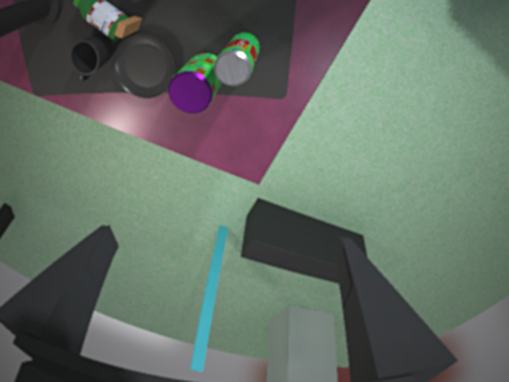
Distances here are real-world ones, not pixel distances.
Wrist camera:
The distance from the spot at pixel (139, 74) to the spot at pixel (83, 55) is 13.1 centimetres.
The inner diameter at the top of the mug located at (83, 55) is 6.4 centimetres.
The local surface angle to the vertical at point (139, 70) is 90 degrees.
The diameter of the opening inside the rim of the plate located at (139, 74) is 13.2 centimetres.
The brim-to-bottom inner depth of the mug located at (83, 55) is 6.0 centimetres.
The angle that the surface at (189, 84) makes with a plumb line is 90 degrees.
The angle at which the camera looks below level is 47 degrees.
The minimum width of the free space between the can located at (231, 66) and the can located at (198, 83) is 2.5 centimetres.
